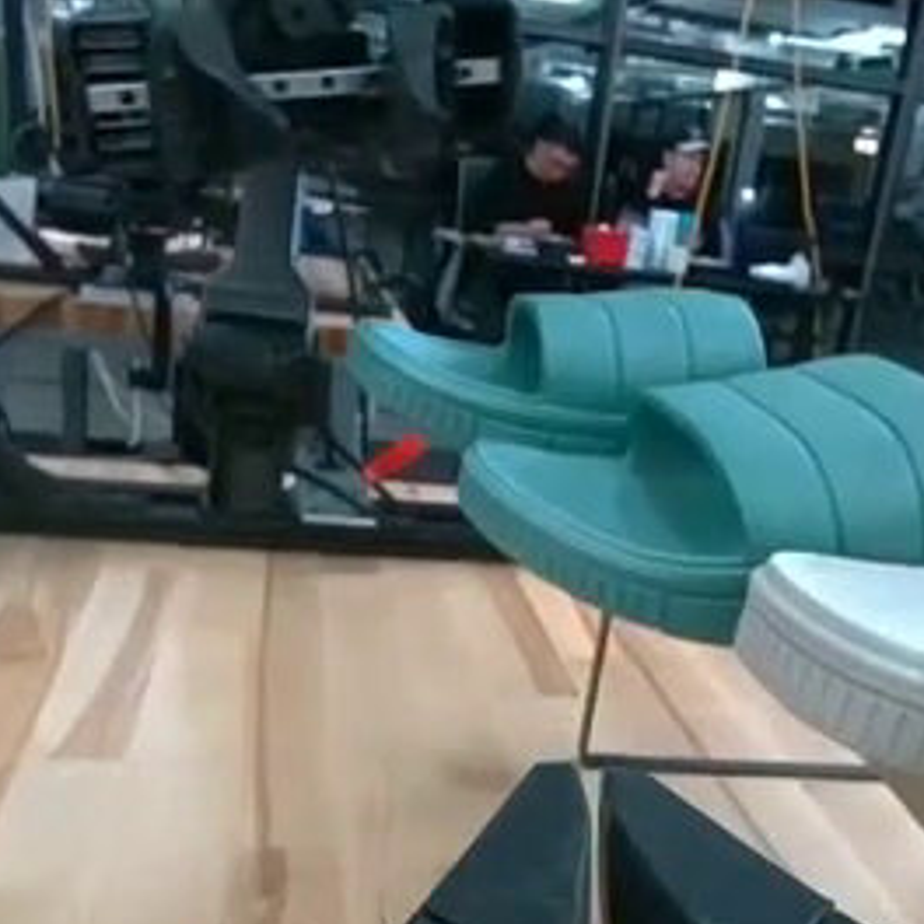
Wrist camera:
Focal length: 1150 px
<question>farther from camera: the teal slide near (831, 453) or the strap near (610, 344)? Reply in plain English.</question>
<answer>The strap.</answer>
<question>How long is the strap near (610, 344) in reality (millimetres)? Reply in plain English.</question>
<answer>About 87mm, I think.</answer>
